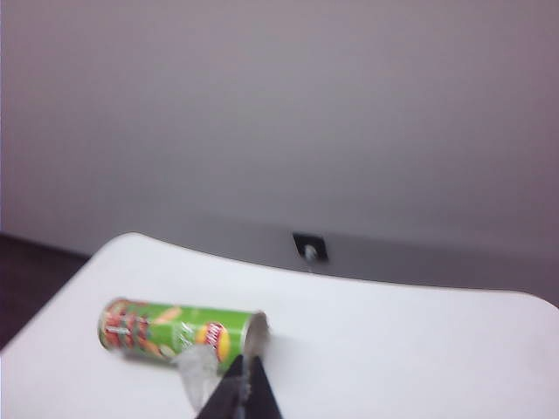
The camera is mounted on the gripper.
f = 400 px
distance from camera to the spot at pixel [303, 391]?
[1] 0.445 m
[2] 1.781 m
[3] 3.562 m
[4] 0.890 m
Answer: 1
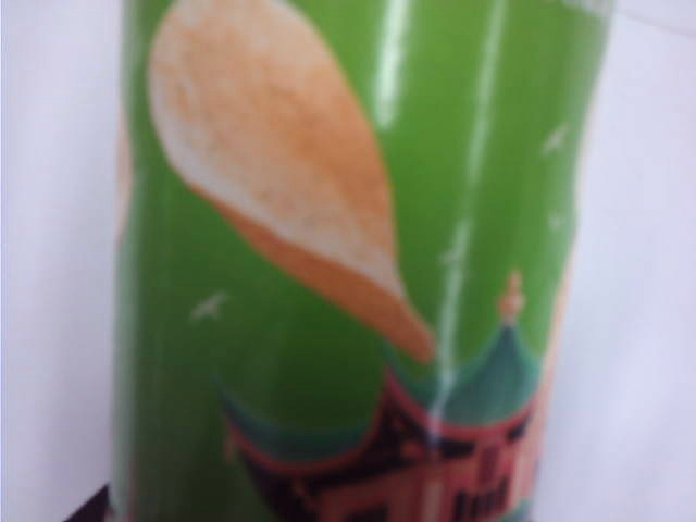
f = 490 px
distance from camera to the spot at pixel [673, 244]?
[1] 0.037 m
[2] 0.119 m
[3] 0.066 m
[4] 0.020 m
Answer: 2
